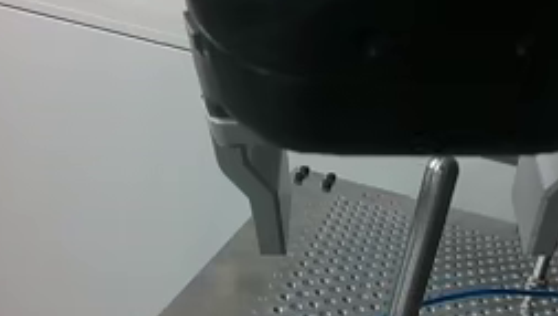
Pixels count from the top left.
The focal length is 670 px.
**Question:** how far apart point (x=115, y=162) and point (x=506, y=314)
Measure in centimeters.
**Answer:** 96.7 centimeters.

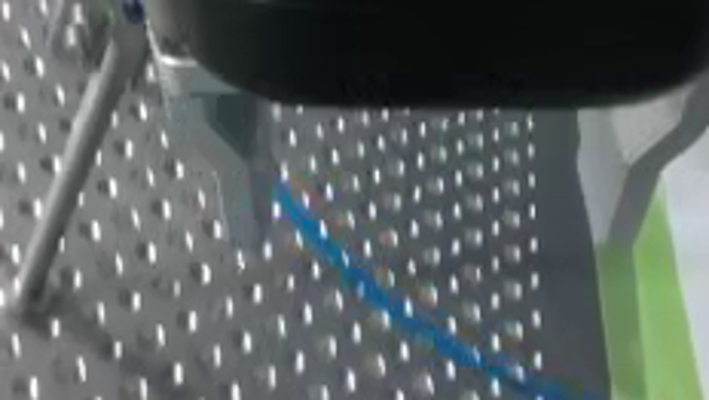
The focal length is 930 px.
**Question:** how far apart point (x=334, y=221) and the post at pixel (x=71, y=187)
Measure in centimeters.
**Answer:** 13.8 centimeters.

